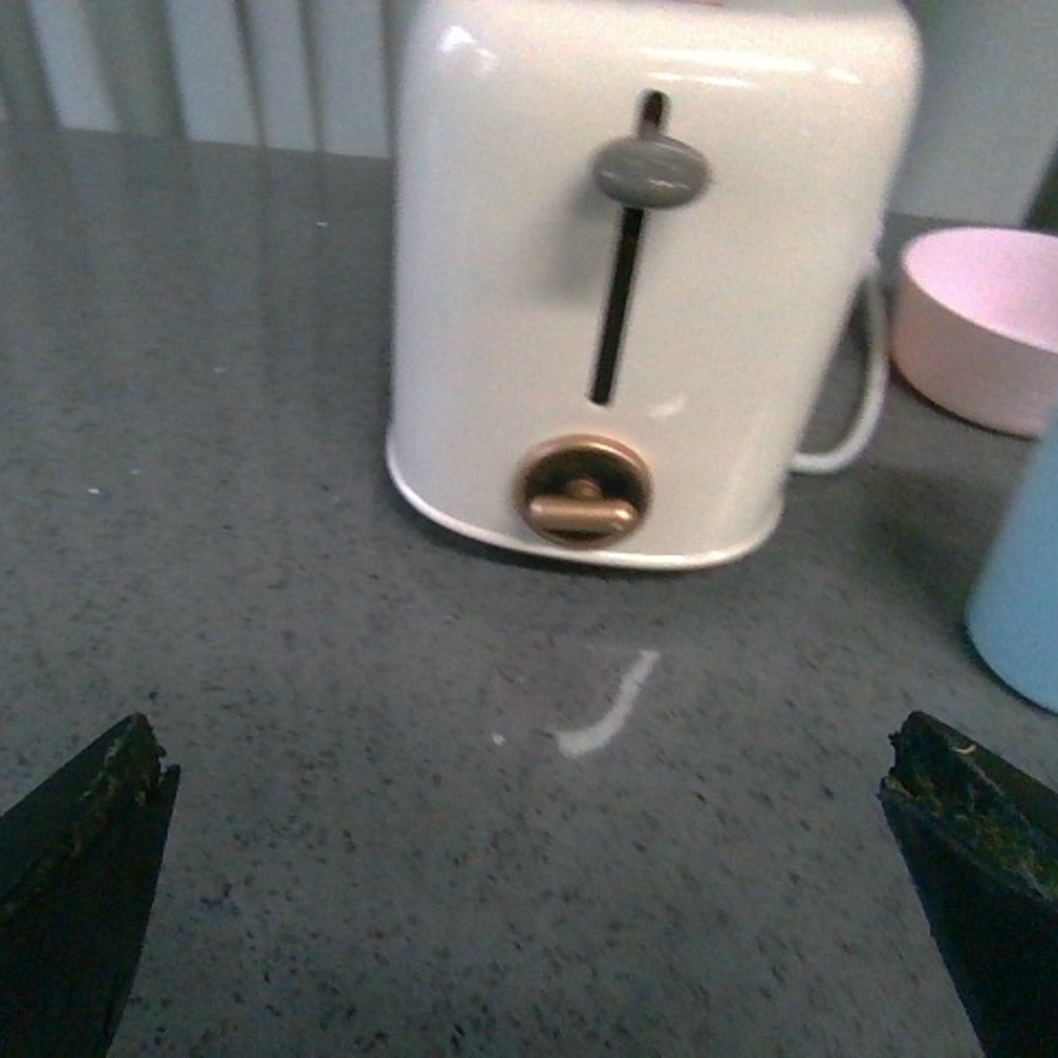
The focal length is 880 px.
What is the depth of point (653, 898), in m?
0.20
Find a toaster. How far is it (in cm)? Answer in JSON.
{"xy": [644, 181], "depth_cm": 17.5}
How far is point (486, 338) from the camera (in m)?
0.23
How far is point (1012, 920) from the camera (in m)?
0.08
